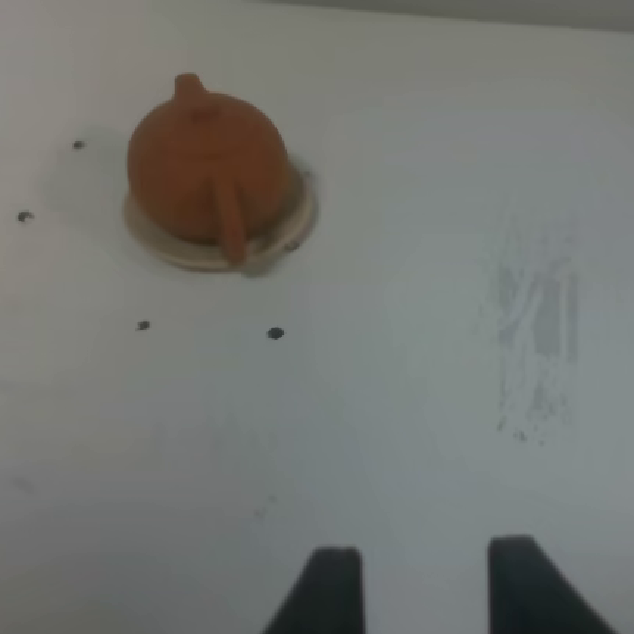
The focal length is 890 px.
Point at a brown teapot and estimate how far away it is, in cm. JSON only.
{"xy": [211, 172], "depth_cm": 46.7}
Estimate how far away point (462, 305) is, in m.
0.497
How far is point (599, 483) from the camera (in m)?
0.427
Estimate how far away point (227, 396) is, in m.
0.451
